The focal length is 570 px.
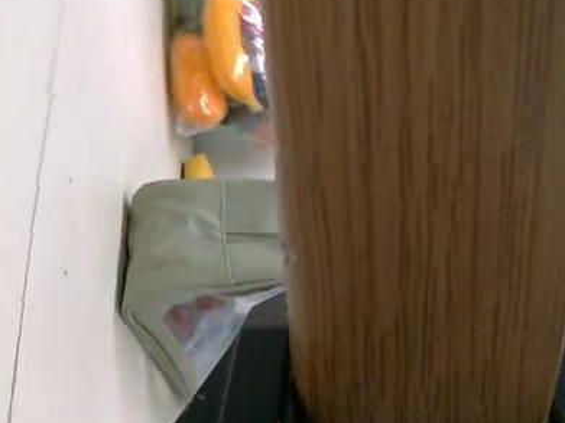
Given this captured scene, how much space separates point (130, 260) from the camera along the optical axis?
0.380m

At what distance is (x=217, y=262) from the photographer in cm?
37.3

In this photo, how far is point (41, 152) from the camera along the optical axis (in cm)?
27.4

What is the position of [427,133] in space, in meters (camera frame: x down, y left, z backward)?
(-0.007, -0.013, -0.052)

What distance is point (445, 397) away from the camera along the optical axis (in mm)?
59

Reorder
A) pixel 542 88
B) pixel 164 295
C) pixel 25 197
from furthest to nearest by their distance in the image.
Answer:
1. pixel 164 295
2. pixel 25 197
3. pixel 542 88

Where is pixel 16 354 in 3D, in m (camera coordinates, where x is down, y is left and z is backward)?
(0.057, 0.105, -0.227)

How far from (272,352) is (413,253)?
2.7 cm

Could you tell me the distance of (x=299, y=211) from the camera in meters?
0.057

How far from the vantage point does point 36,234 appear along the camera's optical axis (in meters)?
0.259

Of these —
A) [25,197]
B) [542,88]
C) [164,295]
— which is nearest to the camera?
[542,88]

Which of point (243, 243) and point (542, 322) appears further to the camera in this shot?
point (243, 243)

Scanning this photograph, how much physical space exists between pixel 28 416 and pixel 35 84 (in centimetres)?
15.1

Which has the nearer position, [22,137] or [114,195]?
[22,137]

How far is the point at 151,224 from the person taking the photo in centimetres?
38.4

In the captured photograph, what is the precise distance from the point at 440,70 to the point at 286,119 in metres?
0.015

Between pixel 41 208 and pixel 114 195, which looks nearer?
pixel 41 208

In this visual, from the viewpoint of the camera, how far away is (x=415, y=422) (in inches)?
2.40

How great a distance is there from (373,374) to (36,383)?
0.219 meters

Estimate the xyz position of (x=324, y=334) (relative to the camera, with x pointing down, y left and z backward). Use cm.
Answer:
(1.3, -0.5, -6.0)

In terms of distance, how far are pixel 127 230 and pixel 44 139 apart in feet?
0.440

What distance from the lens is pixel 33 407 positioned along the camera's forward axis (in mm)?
234

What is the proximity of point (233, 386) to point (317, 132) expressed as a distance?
0.108ft
